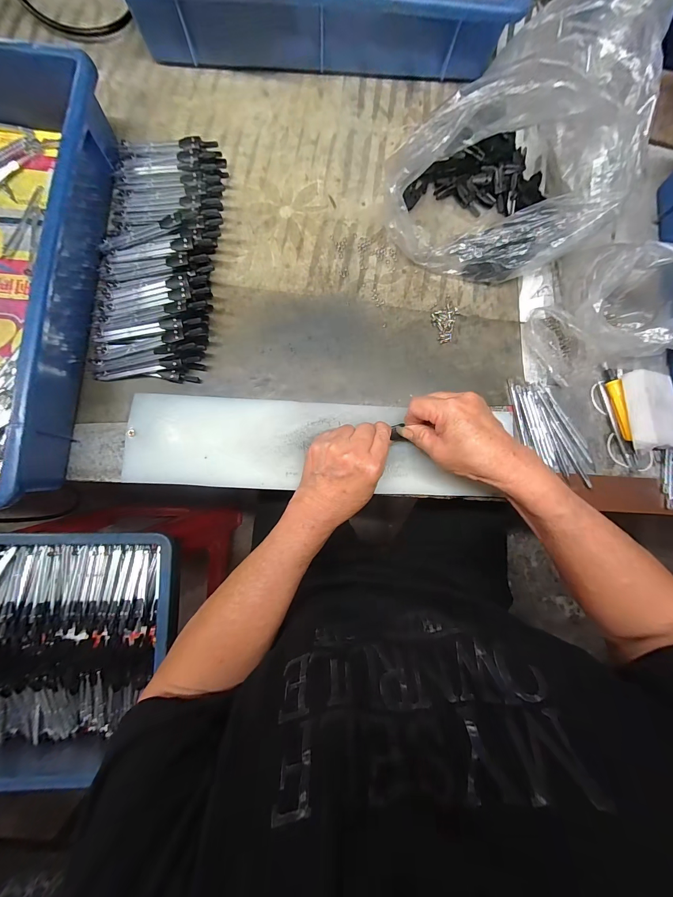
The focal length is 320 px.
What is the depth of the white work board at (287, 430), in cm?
33.7
